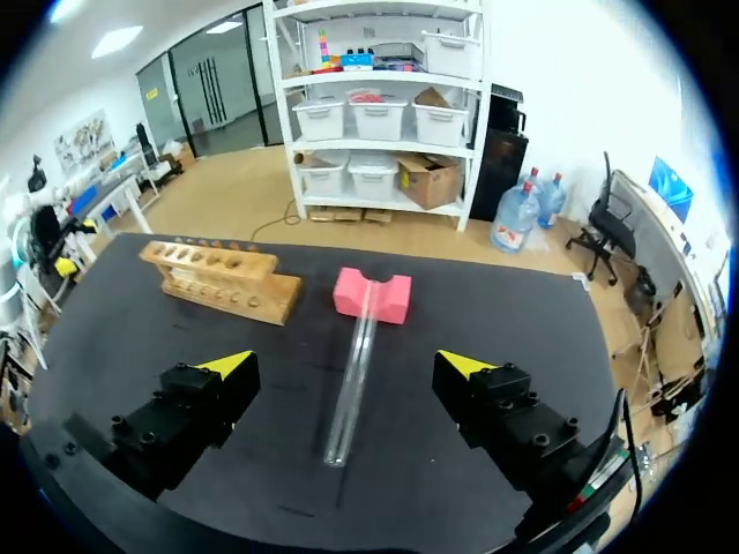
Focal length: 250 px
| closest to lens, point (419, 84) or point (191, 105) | point (419, 84) |
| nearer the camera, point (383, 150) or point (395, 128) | point (395, 128) |
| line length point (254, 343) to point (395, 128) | 1.3 m |
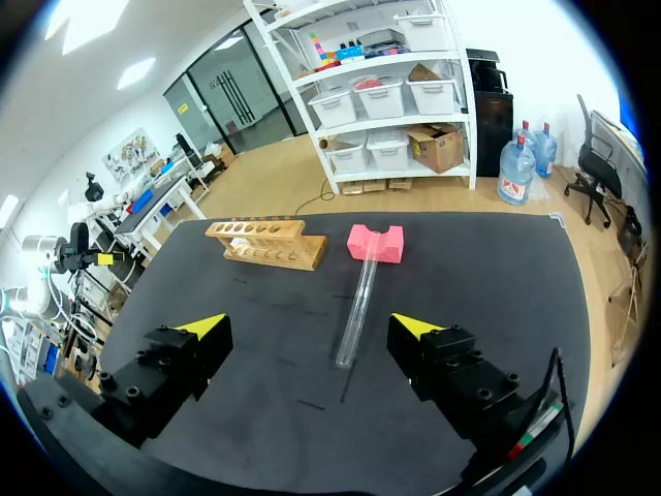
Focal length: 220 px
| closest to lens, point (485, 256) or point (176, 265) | point (485, 256) |
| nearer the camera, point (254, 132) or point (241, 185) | point (241, 185) |
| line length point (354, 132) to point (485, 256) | 1.7 m |
